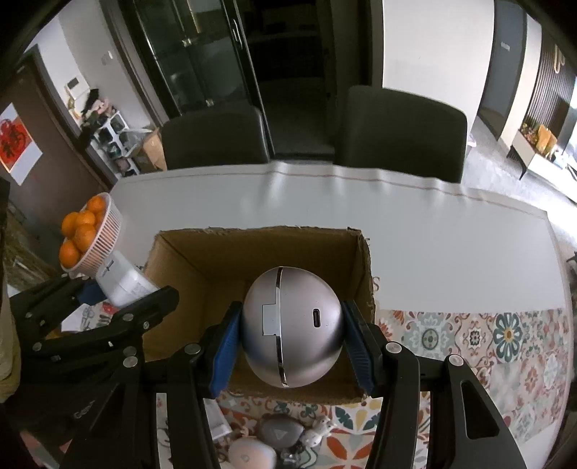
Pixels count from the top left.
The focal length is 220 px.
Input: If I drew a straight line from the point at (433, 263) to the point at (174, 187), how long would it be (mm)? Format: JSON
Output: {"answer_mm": 613}
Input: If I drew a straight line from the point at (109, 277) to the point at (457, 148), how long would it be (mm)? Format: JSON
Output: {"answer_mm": 731}
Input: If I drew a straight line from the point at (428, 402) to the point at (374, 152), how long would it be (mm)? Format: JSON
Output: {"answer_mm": 598}
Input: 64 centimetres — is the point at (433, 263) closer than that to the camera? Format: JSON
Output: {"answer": true}
